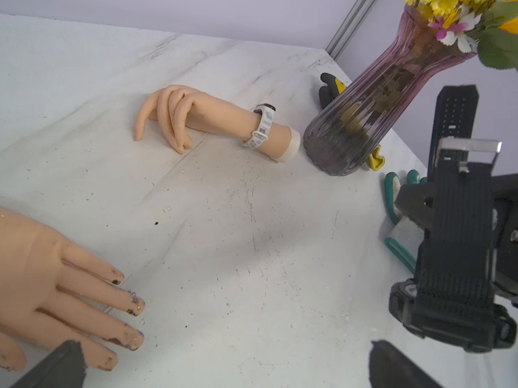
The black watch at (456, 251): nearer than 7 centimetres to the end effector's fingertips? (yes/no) No.
